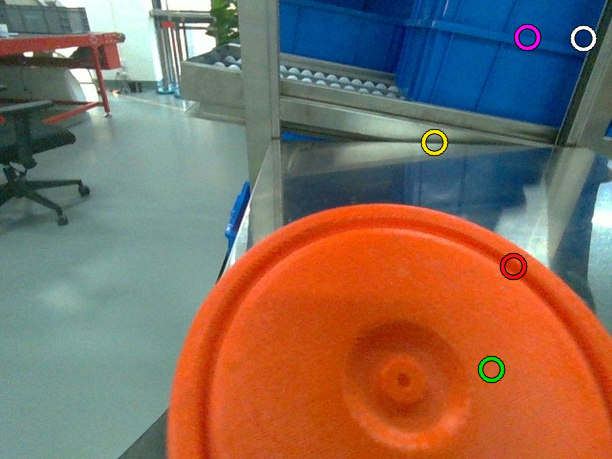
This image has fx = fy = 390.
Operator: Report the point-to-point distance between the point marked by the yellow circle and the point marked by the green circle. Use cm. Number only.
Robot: 75.6
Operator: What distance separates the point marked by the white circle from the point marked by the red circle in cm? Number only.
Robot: 89.6
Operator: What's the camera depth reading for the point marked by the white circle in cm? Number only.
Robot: 72.8
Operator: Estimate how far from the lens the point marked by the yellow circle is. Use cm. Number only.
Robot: 76.3
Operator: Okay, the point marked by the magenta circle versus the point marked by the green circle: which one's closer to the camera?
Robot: point marked by the green circle
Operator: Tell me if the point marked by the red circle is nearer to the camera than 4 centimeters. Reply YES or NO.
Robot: NO
